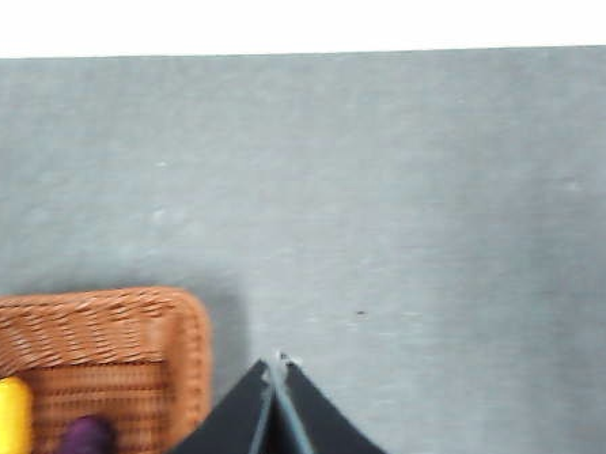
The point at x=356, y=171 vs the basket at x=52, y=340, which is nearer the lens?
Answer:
The basket at x=52, y=340.
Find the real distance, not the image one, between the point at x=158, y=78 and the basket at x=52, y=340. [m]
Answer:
Around 0.284 meters.
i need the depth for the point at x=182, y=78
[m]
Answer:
Around 0.594 meters.
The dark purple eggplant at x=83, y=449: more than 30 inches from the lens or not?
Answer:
Nope.
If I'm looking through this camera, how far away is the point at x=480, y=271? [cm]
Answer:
Around 49.1 centimeters.
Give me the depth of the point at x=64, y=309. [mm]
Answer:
Around 402 millimeters.
